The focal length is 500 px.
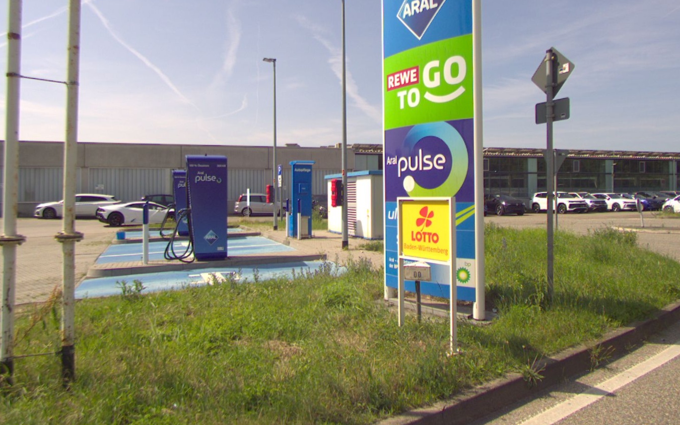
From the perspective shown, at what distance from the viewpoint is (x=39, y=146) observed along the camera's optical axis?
3045 centimetres

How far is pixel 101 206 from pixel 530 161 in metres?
33.3

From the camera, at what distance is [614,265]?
801 cm

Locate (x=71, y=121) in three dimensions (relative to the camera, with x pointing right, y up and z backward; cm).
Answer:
(-186, 60, -338)

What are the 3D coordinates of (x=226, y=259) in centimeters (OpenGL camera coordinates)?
(-245, -97, -1077)

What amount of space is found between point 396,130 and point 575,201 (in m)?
35.0

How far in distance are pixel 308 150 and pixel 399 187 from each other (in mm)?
30384

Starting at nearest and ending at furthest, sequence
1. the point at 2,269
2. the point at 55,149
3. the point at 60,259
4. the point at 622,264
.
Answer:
the point at 622,264 < the point at 2,269 < the point at 60,259 < the point at 55,149

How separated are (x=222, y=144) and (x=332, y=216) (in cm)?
1920

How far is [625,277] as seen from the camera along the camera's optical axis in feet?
24.0

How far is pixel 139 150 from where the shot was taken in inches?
1274

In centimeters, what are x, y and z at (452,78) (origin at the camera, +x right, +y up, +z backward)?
(123, 142, -547)

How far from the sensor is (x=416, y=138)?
5822mm

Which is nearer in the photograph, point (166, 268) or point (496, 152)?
point (166, 268)

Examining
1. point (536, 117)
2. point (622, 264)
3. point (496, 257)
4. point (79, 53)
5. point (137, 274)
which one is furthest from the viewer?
point (137, 274)

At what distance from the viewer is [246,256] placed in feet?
36.6

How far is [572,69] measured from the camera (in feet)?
17.7

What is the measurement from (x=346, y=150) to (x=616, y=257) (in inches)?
235

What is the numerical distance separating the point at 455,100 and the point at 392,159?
1.08 metres

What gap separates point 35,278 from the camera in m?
10.0

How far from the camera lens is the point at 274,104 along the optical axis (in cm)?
1825

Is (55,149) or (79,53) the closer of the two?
(79,53)

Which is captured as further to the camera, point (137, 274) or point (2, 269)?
point (2, 269)
